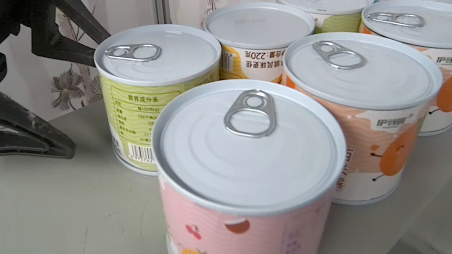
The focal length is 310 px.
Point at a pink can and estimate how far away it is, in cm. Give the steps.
Position in the image: (243, 191)
Endpoints: (158, 169), (327, 218)
Apparent size = √((327 − 158)² + (218 − 169)²) = 176 px
Real size ≈ 6.3 cm
Depth = focal length × real size / apparent size = 310 × 6.3 / 176 = 11.1 cm
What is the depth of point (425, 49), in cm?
18.3
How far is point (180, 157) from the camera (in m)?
0.120
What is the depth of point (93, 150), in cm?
21.5
